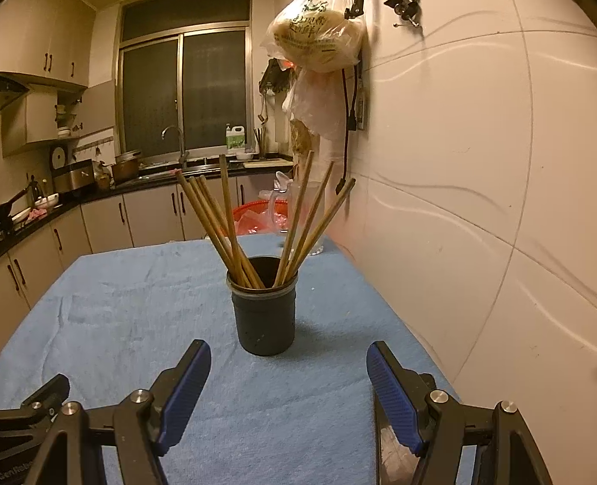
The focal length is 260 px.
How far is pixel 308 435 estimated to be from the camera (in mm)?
196

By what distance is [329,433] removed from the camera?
19.8 cm

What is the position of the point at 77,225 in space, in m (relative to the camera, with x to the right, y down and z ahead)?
(-1.392, -0.157, 1.234)

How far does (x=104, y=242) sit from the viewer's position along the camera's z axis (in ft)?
4.587

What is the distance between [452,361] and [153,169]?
2.137m

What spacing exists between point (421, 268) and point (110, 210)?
1.685 metres

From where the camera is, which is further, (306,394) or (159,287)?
(159,287)

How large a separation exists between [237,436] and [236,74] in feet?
7.484

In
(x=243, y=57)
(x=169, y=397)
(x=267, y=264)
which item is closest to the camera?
(x=169, y=397)

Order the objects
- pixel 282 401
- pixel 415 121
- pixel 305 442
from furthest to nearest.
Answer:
1. pixel 415 121
2. pixel 282 401
3. pixel 305 442

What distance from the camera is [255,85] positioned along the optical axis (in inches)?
69.55

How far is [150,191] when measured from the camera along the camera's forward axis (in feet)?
4.540

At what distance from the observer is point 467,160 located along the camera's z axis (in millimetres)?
325

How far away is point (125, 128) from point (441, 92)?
7.372 ft

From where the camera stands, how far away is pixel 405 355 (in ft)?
0.963

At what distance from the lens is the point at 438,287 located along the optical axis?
16.32 inches

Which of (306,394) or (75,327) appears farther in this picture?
(75,327)

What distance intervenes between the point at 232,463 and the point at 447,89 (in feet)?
1.838

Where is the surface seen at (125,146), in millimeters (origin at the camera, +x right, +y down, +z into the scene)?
(-1408, -851, 1743)

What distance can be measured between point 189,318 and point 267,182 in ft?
4.087

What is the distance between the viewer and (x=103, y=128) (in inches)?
60.99

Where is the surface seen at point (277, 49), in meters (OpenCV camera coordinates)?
(-0.049, -0.541, 0.584)
